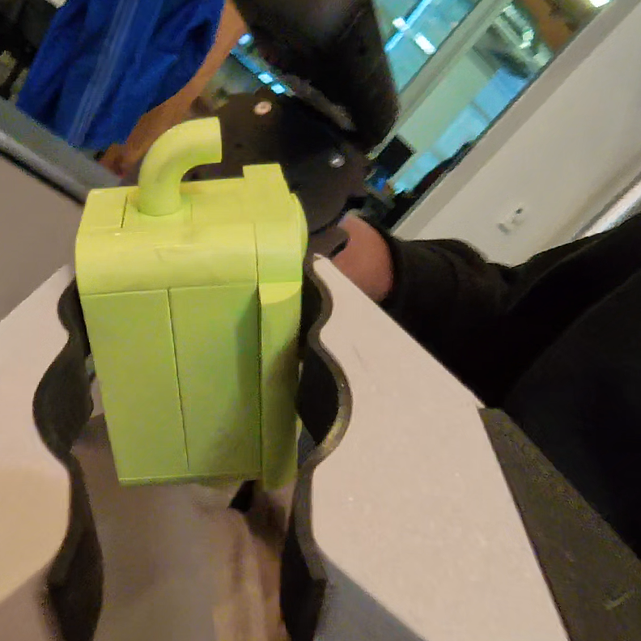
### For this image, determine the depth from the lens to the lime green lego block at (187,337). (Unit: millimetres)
About 119 millimetres.

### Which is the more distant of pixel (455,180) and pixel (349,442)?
Pixel (455,180).

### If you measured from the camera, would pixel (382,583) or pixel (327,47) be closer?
Pixel (382,583).

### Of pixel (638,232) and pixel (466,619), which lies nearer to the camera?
Pixel (466,619).

